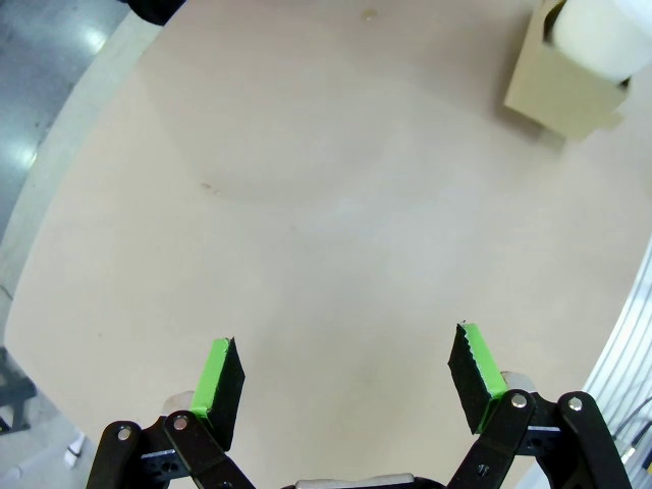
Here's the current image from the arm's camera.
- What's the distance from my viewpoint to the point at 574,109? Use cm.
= 25.2
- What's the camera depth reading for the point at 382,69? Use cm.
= 33.2
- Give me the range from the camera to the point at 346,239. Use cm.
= 32.7
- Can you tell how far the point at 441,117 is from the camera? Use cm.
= 32.6
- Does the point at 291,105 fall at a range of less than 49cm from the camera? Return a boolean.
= True
